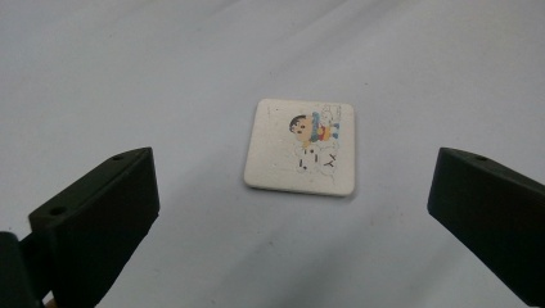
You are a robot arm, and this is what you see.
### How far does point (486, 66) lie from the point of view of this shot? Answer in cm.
about 18.1 cm

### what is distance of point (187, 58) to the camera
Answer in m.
about 0.202 m

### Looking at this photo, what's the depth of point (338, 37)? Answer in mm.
about 201 mm

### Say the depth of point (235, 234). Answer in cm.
about 14.3 cm

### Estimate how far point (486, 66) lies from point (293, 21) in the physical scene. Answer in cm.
about 13.5 cm

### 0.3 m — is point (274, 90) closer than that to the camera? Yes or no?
yes

